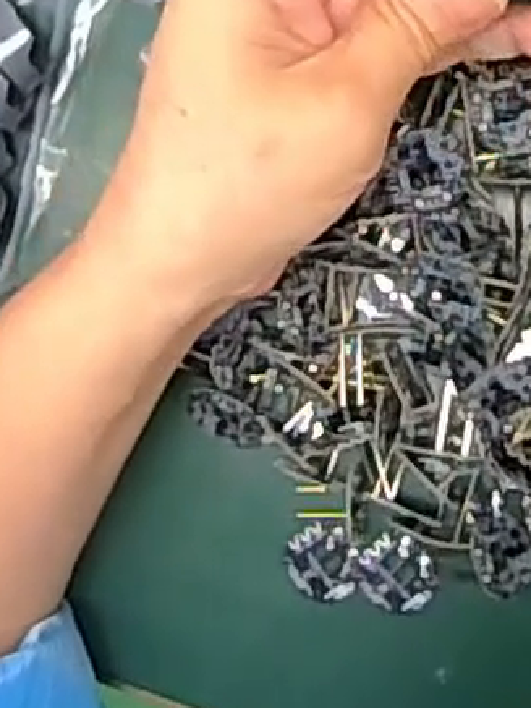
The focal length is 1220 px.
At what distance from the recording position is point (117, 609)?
38.0 cm

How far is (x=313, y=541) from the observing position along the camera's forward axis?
1.216 ft

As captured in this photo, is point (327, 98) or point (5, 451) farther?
point (5, 451)

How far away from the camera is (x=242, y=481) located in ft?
1.226

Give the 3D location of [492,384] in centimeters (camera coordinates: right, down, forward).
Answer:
(6.3, 0.9, 33.4)

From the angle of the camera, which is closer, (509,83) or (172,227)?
(172,227)

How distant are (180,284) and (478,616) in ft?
0.495

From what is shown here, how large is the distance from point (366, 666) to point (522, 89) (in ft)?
0.581

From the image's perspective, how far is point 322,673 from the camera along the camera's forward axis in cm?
37.2

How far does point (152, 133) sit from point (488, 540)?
0.520 feet

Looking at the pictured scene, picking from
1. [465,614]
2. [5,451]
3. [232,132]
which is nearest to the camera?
[232,132]

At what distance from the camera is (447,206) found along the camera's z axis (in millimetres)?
339

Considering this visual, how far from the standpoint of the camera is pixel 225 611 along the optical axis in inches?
14.83

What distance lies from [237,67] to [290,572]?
16.8 cm

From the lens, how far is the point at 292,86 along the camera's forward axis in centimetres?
27.0

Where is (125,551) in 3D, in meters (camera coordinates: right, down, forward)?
(-0.043, 0.061, 0.380)

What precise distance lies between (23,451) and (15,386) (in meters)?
0.017

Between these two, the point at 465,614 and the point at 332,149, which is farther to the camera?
the point at 465,614

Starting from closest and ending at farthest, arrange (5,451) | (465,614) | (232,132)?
(232,132) < (5,451) < (465,614)

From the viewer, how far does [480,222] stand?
339 mm

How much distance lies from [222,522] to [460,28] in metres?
0.169

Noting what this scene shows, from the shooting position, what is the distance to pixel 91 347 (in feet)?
0.957

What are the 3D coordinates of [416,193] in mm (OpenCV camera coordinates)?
(42, -44, 334)
